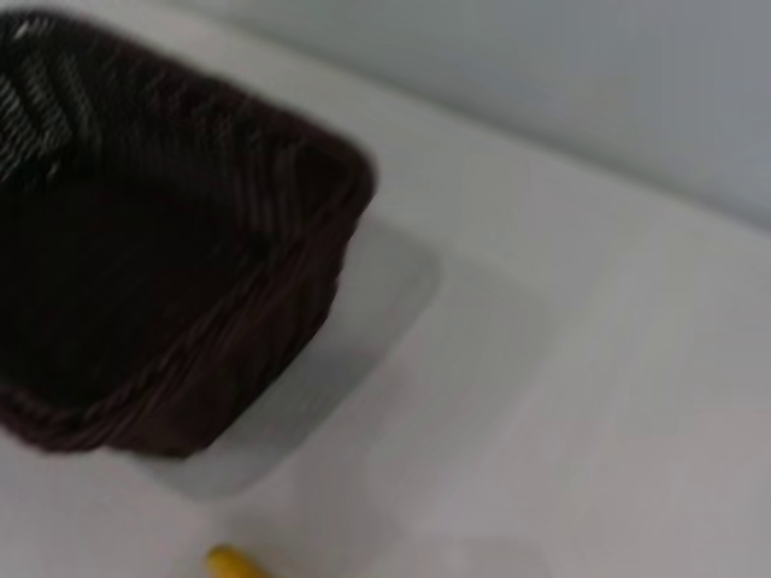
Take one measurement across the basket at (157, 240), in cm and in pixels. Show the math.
Physical size ≈ 20.4 cm
Opposite edges: (187, 66), (187, 455)
Apparent size = 455 - 66 = 389 px
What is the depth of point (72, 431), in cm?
25.7
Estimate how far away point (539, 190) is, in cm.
47.9
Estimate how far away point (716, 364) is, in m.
0.394
